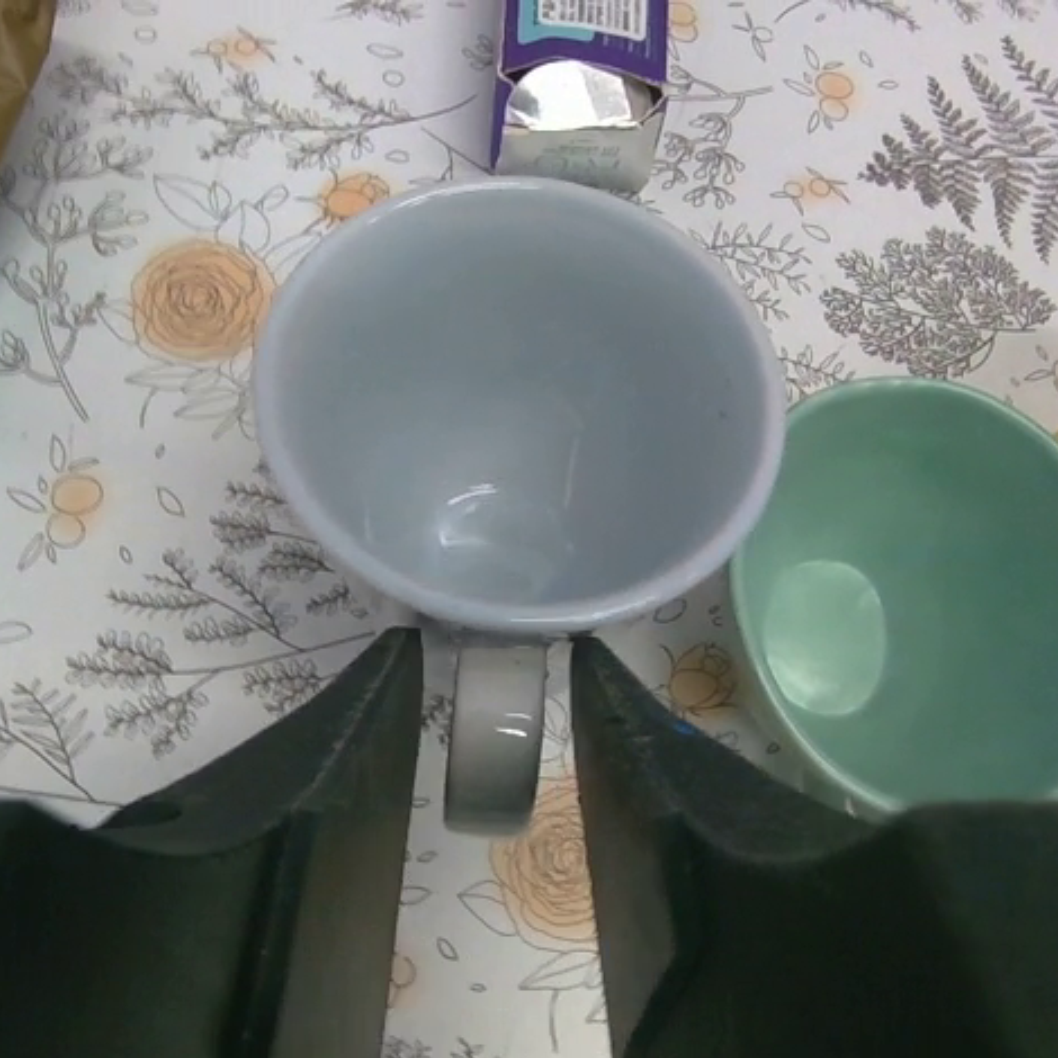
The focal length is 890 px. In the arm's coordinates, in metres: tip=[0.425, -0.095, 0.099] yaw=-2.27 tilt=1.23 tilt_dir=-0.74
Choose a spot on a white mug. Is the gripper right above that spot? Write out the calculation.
White mug: at (523, 392)
Going straight down, the gripper lands at: (494, 655)
Error right in the picture ≈ 0.007 m
Error up in the picture ≈ 0.060 m
Picture right, in the arm's axes = (cos(yaw), sin(yaw)) = (cos(-2.27), sin(-2.27)) = (-0.644, -0.765)
Picture up, in the arm's axes = (-sin(yaw), cos(yaw)) = (0.765, -0.644)
Move = error right × picture right + error up × picture up = 0.007 × (-0.644, -0.765) + 0.060 × (0.765, -0.644) = (0.041, -0.044) m
New position = tip + move = (0.425, -0.095) + (0.041, -0.044) = (0.466, -0.139) m
Length of the move = √(0.041² + (-0.044)²) = 0.060 m
Lined up (within 0.02 m)? 0.060 ≥ 0.02, so no
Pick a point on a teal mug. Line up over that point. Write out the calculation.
Teal mug: at (933, 590)
Going straight down, the gripper lands at: (494, 655)
Error right in the picture ≈ 0.118 m
Error up in the picture ≈ 0.034 m
Picture right, in the arm's axes = (cos(yaw), sin(yaw)) = (cos(-2.27), sin(-2.27)) = (-0.644, -0.765)
Picture up, in the arm's axes = (-sin(yaw), cos(yaw)) = (0.765, -0.644)
Move = error right × picture right + error up × picture up = 0.118 × (-0.644, -0.765) + 0.034 × (0.765, -0.644) = (-0.050, -0.112) m
New position = tip + move = (0.425, -0.095) + (-0.050, -0.112) = (0.375, -0.207) m
Length of the move = √((-0.050)² + (-0.112)²) = 0.123 m
Lined up before moving (within 0.02 m)? 0.123 ≥ 0.02, so no
